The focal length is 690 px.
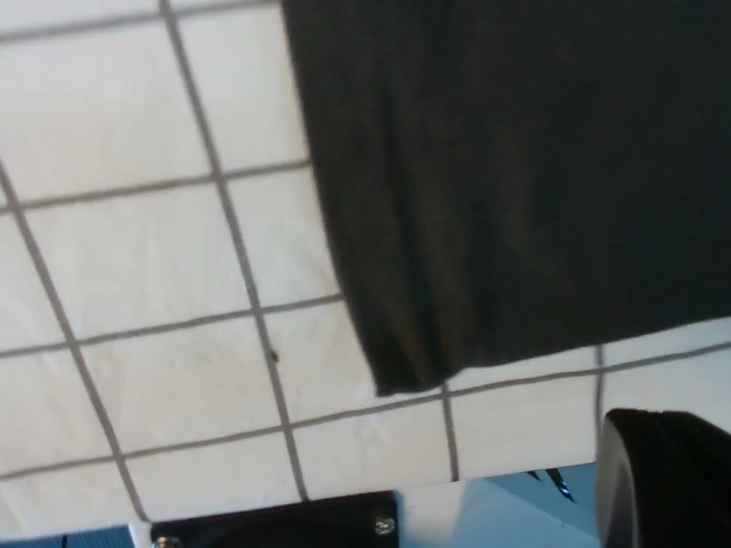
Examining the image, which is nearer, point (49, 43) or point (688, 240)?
point (49, 43)

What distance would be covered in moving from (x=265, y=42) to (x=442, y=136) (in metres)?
0.048

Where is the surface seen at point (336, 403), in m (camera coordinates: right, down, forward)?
(-0.009, 0.039, 0.208)

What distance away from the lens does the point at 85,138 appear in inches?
6.56

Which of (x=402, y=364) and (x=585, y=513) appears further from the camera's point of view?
(x=585, y=513)

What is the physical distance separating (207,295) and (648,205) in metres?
0.123

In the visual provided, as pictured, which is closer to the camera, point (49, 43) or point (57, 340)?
point (49, 43)

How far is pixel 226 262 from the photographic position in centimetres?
18.4

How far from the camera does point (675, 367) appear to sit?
8.53 inches

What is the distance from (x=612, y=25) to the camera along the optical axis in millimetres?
166

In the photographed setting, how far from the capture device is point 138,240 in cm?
17.9

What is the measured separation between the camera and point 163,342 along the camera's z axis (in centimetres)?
19.3

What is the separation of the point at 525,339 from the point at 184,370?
3.90 inches

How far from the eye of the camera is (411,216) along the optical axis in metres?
0.182

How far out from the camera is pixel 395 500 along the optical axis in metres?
0.250

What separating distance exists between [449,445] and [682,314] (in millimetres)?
83

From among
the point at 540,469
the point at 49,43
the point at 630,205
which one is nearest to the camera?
the point at 49,43

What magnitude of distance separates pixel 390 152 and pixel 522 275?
53 millimetres

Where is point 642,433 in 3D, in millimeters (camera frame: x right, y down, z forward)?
(42, 24, 102)

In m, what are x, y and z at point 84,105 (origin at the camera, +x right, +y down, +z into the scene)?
(-0.065, -0.039, 0.163)

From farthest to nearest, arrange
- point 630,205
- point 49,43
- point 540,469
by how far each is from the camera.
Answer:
point 540,469, point 630,205, point 49,43

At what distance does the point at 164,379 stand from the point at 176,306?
2.4 centimetres

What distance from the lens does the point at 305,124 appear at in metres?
0.169
